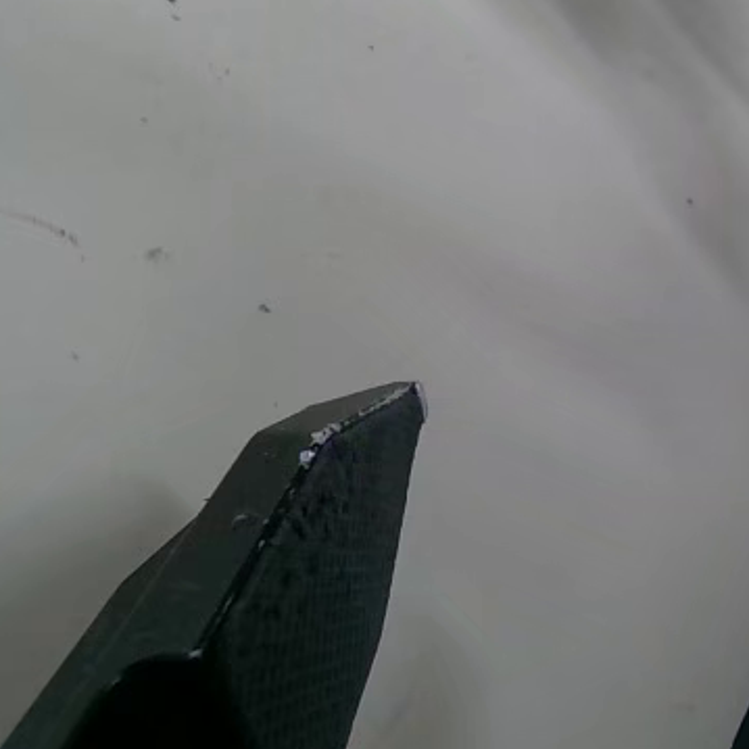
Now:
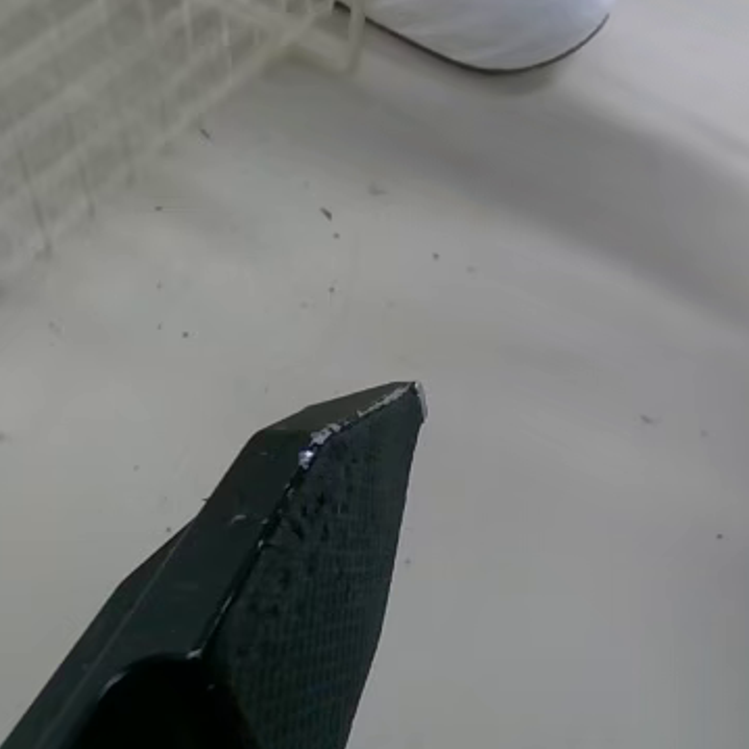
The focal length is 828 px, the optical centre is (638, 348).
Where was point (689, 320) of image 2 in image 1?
[718, 13]
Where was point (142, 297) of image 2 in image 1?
out of view
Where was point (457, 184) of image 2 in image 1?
out of view
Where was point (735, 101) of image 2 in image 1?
out of view
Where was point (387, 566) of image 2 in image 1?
on the gripper
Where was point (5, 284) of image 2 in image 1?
out of view
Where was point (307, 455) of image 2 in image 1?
on the gripper
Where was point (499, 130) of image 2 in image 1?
out of view
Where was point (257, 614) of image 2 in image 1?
on the gripper
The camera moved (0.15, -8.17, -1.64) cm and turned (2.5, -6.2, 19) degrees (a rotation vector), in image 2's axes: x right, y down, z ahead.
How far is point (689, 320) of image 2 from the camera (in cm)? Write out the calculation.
Match in image 1: (718, 13)
Lens distortion: small
With the camera's turn undone = (718, 13) rotated by (-2.5, 6.2, -19) degrees = (698, 29)
Parallax in y = 29 − 320 = -291 px
Pixels from centre = 29 − 348 = -319 px
Depth = (focal length × move down − pixels from centre × move ahead) / parallax = (828 × (-8.17) − (-319) × (-1.64)) / (-291) = (-6764.76 − 523.16) / (-291) = -7287.92 / (-291) = 25.0 cm
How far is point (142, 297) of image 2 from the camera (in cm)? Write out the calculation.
Match in image 1: out of view, so can't triangulate
Depth by eye ≈ 18.5 cm
